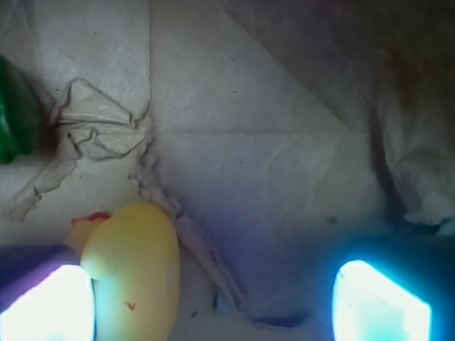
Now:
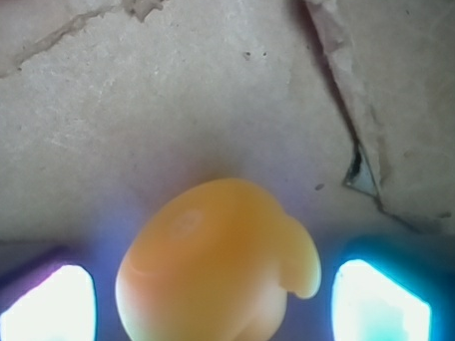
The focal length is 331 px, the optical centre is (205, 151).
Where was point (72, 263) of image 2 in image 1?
on the gripper
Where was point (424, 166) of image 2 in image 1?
[278, 281]
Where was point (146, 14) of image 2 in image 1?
[24, 215]
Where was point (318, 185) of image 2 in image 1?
[193, 313]
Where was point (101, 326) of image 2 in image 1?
out of view
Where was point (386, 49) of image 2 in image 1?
[227, 198]
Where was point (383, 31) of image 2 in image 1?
[222, 184]
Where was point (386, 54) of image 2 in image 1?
[228, 202]
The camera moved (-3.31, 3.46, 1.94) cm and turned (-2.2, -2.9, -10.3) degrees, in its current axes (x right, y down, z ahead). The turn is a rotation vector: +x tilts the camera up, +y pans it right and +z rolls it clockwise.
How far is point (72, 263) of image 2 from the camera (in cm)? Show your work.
In image 1: it moves with the camera, so can't triangulate
Depth ≈ 6.7 cm
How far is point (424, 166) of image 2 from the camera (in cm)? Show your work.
In image 1: (278, 281)
Lens distortion: too large to triangulate
Depth ≈ 7.6 cm
